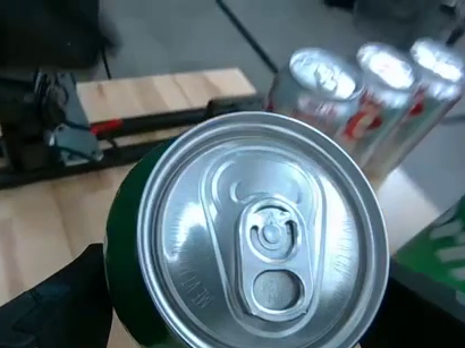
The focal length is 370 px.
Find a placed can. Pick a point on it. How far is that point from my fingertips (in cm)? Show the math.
Where the fingertips would meet: pixel (239, 262), depth ≈ 10.9 cm
Placed can: pixel (315, 91), depth ≈ 24.5 cm
Forward = object depth − fingertip depth = 24.5 − 10.9 = 13.6 cm
Right of the fingertips ≈ 6.4 cm
Down from the fingertips ≈ -9.1 cm
Total distance = √(forward² + right² + down²) = √(13.6² + 6.4² + (-9.1)²) = 17.6 cm
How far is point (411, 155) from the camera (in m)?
2.022
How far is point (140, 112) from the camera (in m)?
0.591
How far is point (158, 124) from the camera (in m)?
0.560
